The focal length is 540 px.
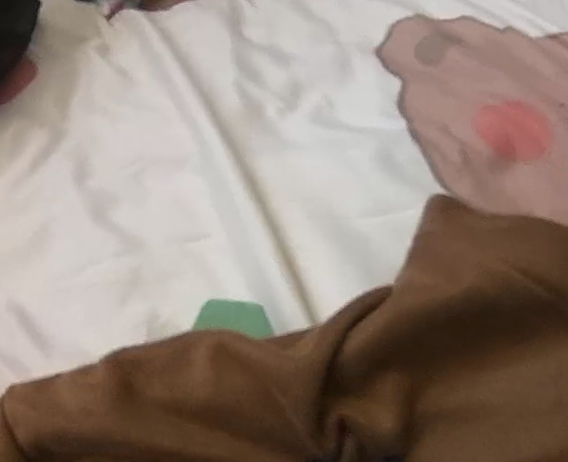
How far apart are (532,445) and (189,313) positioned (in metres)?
0.126

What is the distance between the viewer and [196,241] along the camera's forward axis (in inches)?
8.47

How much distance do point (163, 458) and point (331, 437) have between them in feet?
0.156

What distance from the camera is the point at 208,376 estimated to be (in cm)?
14.2

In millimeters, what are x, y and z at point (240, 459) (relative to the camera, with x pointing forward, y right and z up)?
(136, -13, -61)

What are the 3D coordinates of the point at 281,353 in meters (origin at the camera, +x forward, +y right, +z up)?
(0.146, -0.001, -0.034)

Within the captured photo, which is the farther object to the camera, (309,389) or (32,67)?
(32,67)

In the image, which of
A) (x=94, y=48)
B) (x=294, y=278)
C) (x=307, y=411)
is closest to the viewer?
(x=307, y=411)

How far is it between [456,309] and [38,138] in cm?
24.0

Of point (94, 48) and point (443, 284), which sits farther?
point (94, 48)

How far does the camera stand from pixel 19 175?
0.848ft

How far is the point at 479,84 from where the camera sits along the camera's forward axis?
251 mm

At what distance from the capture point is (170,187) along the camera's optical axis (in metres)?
0.235

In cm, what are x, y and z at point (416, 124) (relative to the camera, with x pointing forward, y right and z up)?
(23.8, 5.9, 5.0)

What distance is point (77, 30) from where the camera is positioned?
1.098 ft

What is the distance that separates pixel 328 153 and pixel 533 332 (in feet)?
0.406

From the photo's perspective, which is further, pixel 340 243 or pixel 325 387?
pixel 340 243

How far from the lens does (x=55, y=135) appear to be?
0.275 meters

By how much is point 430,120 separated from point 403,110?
0.014m

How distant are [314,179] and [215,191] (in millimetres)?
42

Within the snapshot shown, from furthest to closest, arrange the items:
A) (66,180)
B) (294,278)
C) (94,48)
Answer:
(94,48) → (66,180) → (294,278)

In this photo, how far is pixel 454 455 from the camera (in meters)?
0.131

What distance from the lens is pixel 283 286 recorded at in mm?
195
